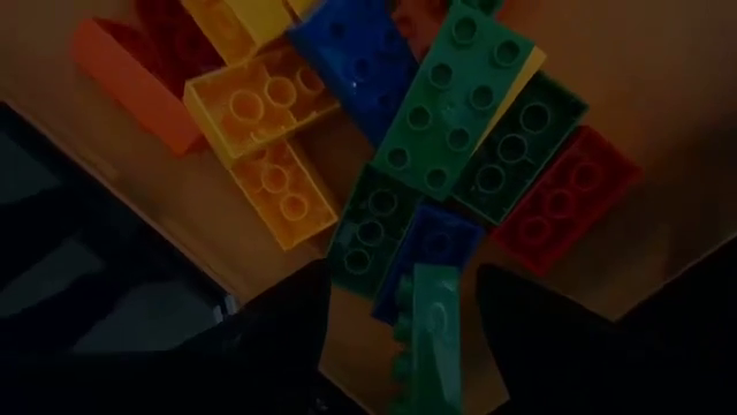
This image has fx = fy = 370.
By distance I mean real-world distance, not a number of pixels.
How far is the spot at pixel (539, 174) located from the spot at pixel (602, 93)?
5.0 cm
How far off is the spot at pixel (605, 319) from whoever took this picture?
7.0 cm
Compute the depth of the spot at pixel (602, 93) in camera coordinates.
17.4 cm
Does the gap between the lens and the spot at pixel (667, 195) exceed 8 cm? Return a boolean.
true
